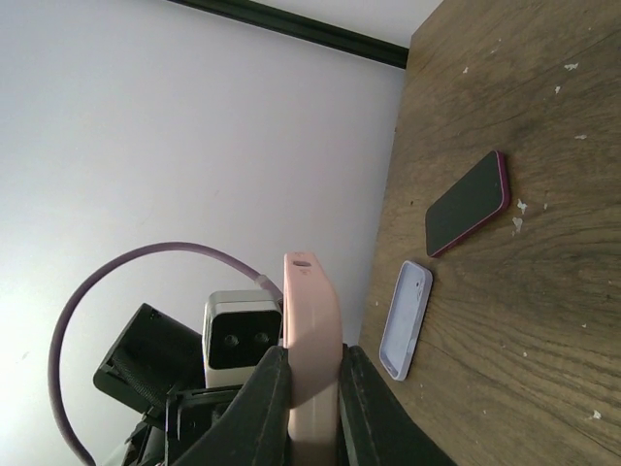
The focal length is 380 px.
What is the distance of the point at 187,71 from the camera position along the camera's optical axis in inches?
27.29

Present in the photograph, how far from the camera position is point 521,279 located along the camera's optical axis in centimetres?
33.1

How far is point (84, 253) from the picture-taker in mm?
657

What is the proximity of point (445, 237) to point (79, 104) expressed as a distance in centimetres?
64.5

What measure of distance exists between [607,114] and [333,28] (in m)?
0.567

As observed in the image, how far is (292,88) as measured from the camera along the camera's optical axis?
2.399ft

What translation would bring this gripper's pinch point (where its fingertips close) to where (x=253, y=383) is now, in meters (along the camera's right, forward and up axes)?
(-0.012, -0.024, 0.006)

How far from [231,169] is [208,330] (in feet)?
1.731

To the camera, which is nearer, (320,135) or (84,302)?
(84,302)

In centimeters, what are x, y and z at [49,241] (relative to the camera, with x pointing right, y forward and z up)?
(-44.7, 64.5, -1.4)

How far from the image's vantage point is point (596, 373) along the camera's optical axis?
251mm

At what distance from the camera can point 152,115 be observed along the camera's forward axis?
26.79 inches

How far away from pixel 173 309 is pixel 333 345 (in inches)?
25.86

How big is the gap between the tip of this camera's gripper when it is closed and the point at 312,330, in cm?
1.8

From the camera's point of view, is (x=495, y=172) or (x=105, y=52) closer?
(x=495, y=172)

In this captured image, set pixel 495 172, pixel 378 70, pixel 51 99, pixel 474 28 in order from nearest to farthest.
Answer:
pixel 495 172 → pixel 474 28 → pixel 51 99 → pixel 378 70

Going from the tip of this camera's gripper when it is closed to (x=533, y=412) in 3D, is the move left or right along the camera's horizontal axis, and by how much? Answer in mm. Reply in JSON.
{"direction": "right", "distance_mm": 174}

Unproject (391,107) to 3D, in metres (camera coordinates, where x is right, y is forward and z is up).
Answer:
(0.169, 0.770, 0.256)

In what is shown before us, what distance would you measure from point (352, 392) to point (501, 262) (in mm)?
342

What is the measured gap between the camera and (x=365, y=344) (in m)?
0.647

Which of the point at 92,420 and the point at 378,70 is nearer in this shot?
the point at 92,420

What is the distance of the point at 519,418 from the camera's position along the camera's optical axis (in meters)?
0.304

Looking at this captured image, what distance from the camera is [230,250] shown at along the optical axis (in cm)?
70.7

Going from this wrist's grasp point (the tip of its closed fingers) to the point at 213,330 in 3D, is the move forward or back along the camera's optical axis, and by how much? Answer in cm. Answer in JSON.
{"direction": "forward", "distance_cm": 11.9}

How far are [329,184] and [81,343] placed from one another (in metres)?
0.528

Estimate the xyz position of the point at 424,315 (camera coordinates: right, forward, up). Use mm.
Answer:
(146, 477, -104)

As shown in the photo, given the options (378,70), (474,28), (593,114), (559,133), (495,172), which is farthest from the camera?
(378,70)
